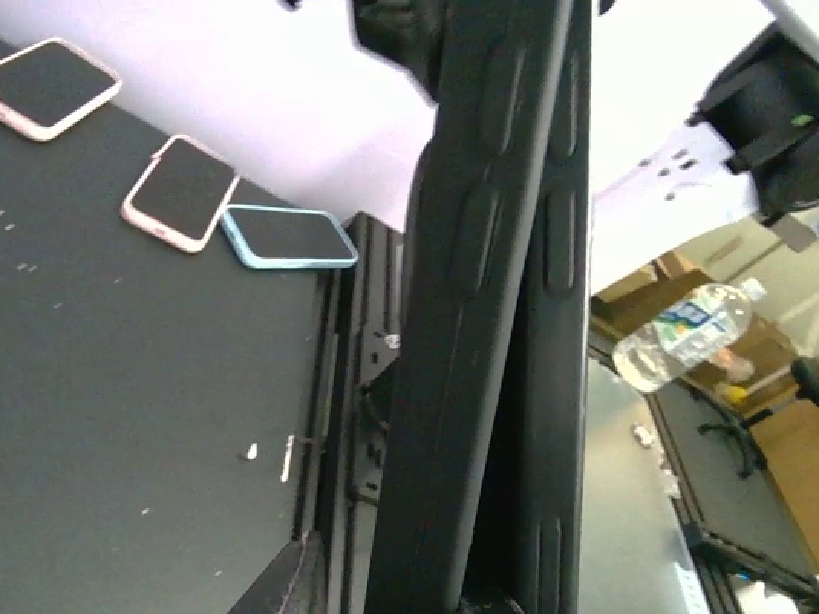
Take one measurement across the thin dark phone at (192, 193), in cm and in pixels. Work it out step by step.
Physical size ≈ 6.9 cm
Endpoints: (153, 170), (219, 209)
Size in pixels = √((219 - 153)² + (209 - 170)²) = 77 px
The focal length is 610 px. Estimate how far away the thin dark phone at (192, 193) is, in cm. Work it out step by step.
Distance = focal length × physical size / size in pixels = 610 × 6.9 / 77 = 54.7 cm
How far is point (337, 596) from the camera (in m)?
0.43
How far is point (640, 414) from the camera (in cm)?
90.2
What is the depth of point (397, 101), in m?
0.67
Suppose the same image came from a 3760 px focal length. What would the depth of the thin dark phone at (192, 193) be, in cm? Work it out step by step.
Distance = focal length × physical size / size in pixels = 3760 × 6.9 / 77 = 336.9 cm
